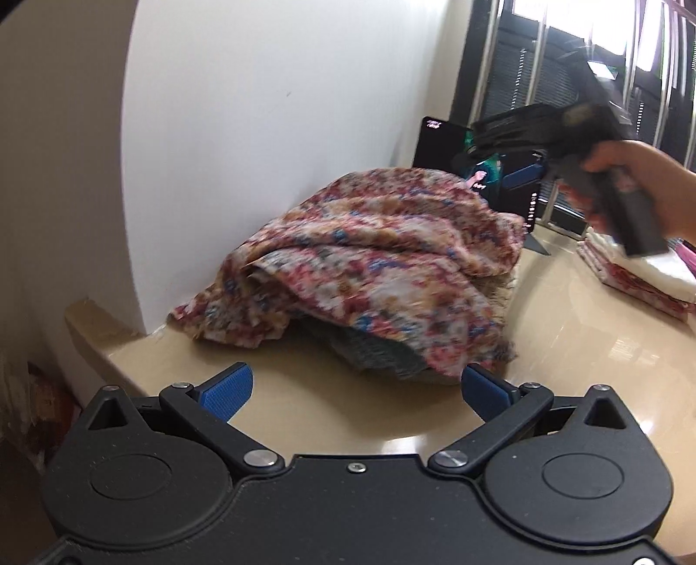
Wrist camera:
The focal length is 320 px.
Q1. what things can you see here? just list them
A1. patterned cloth, dark screen, hand, black grippers, folded fabrics, metal bars, wall

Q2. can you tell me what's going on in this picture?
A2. a crumpled floral cloth lies on a shiny beige surface by a white wall, while a hand at the right holds a black gripper device near a dark screen.

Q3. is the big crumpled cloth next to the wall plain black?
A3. no, it's a floral print with reds, whites and other colors.

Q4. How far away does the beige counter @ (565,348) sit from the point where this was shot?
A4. 26.5 centimetres

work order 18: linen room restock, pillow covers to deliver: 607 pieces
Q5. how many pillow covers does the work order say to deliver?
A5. it says to deliver 607 pieces.

